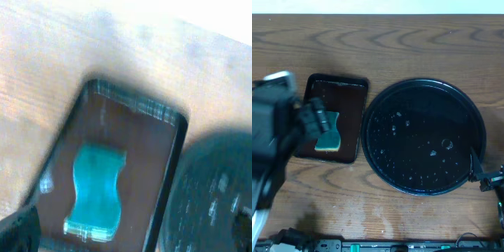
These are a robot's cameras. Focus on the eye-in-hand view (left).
Question: Please estimate how far the teal sponge at 94,189 lies ahead of the gripper tips along its pointing axis.
Answer: That'd be 7.9 inches.

Question: Relative to my gripper, is the teal sponge at 94,189 on the left or the right?
Answer: Left, no doubt.

